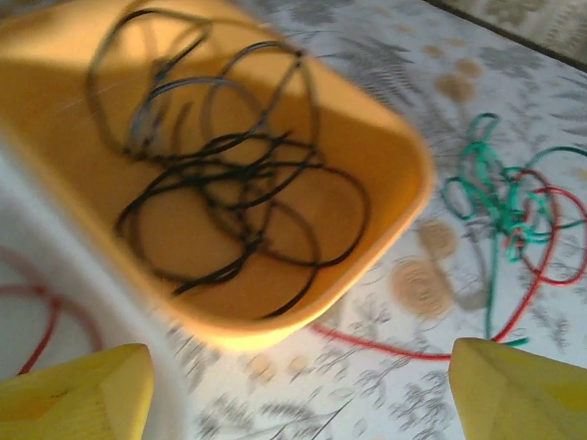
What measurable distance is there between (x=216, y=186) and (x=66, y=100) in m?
0.123

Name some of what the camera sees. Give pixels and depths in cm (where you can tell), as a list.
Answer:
- red cable (41,291)
- orange bin (41,119): 25.0 cm
- black cable (241,207)

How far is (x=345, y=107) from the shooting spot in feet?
0.775

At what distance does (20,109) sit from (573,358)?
35.8cm

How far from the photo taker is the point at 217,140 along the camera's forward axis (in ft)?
0.889

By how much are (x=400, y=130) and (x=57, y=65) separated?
222 millimetres

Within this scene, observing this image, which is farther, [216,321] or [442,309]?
[442,309]

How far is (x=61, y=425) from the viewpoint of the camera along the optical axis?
61mm

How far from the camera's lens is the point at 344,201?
10.04 inches

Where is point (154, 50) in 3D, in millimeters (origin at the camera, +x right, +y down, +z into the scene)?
(-106, -129, 293)

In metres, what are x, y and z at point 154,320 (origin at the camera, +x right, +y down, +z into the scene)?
(-0.049, 0.036, 0.137)

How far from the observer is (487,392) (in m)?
0.077

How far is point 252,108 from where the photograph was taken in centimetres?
29.5

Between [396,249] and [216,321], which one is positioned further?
[396,249]

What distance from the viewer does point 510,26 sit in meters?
0.468

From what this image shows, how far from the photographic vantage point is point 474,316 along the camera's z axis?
0.750 ft

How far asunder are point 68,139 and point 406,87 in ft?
0.902

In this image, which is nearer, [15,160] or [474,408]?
[474,408]
